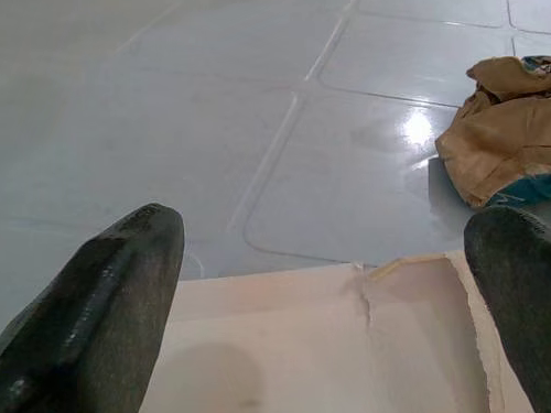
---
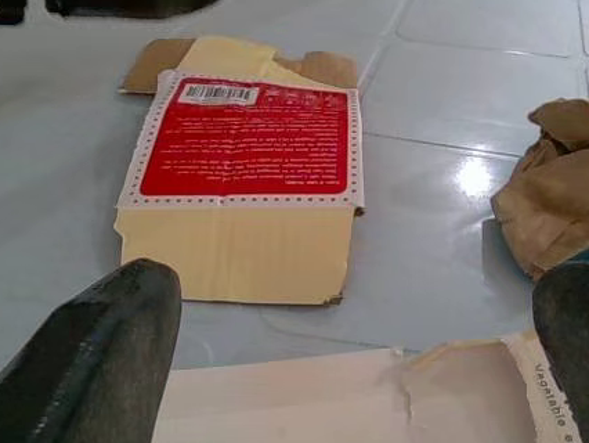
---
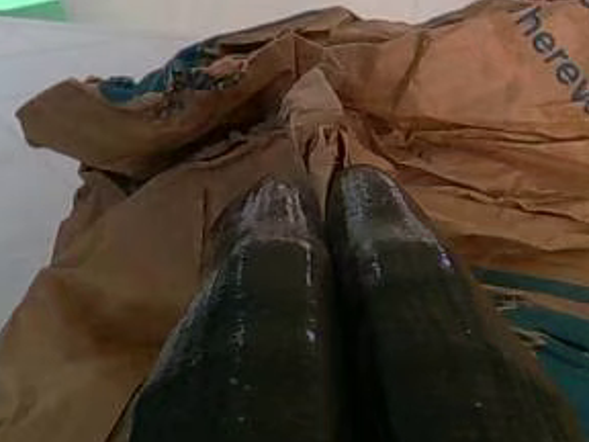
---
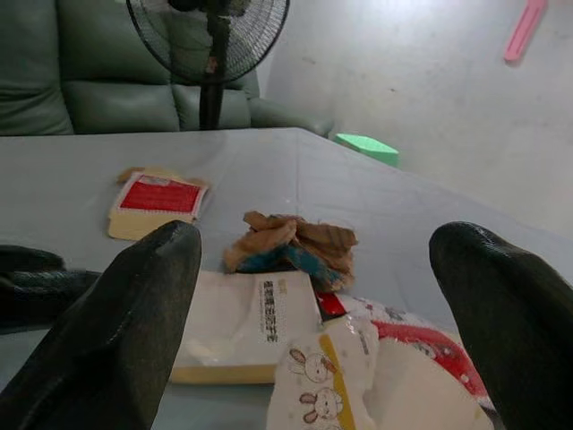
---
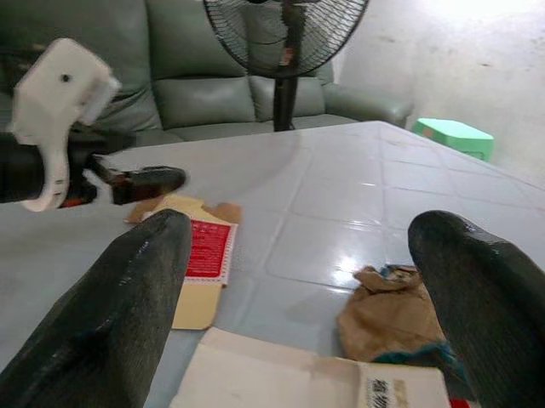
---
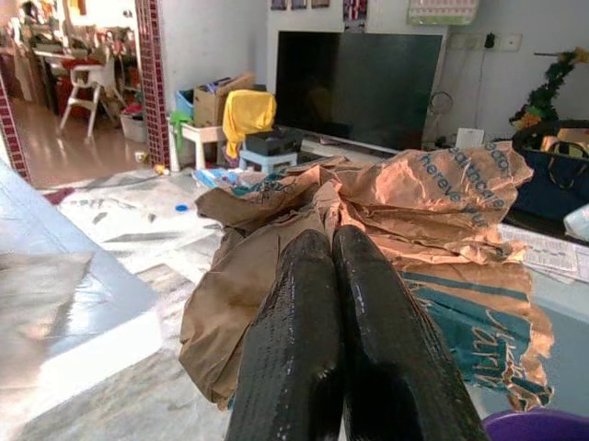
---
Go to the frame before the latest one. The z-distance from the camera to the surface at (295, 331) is 0.238 meters.
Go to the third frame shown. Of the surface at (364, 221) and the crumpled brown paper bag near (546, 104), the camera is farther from the crumpled brown paper bag near (546, 104).
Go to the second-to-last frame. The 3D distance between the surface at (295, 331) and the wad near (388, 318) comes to 0.063 meters.
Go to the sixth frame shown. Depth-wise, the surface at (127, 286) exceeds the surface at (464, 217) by 0.180 meters.
